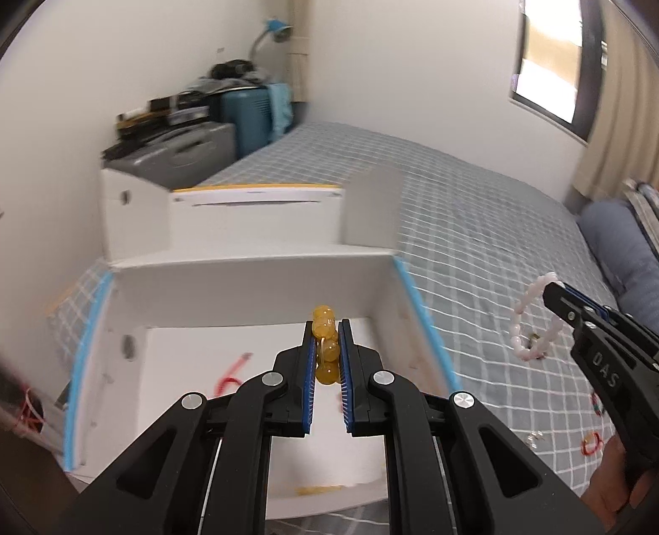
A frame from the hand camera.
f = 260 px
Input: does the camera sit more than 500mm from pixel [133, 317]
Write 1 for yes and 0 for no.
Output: 0
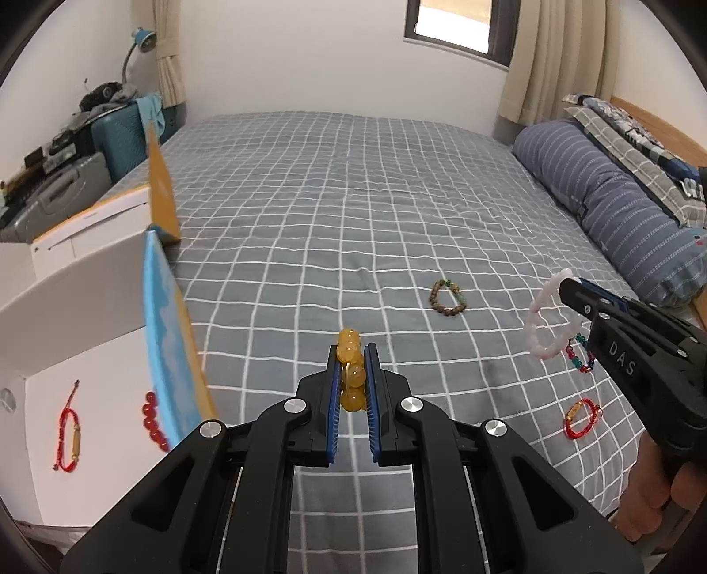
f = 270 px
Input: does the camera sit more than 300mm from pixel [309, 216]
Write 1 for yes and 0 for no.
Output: 1
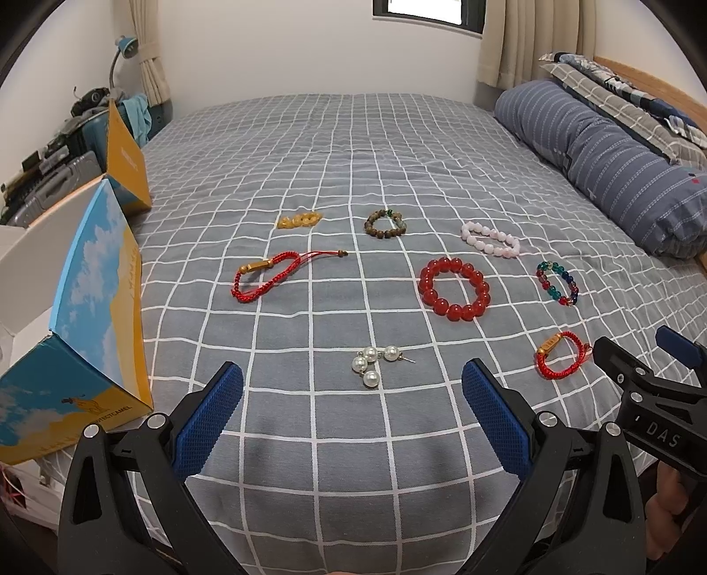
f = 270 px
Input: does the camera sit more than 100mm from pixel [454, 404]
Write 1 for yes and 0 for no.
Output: 1
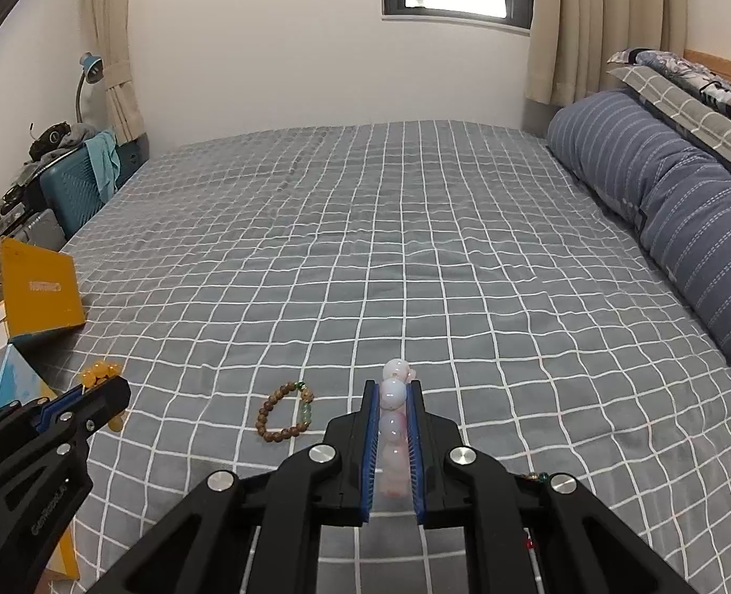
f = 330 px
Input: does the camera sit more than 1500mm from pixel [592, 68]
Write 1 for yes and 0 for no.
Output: 0
